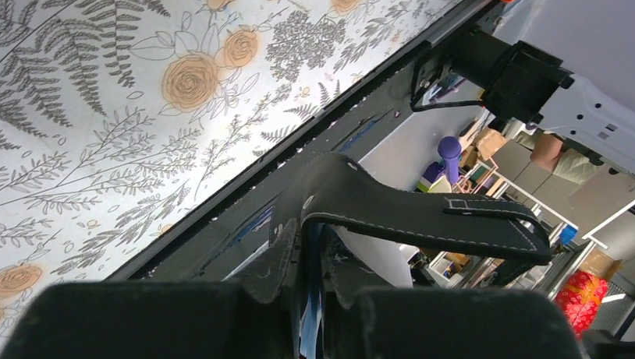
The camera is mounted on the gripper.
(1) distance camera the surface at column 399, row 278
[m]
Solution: 0.133 m.
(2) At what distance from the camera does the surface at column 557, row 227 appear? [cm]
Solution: 396.1 cm.
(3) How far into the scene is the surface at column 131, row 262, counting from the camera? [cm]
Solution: 28.8 cm.
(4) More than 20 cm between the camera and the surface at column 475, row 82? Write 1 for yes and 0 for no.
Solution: 1
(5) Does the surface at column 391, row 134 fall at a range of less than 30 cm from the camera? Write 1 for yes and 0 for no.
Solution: 0
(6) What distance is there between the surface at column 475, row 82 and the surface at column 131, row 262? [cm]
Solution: 47.1 cm.
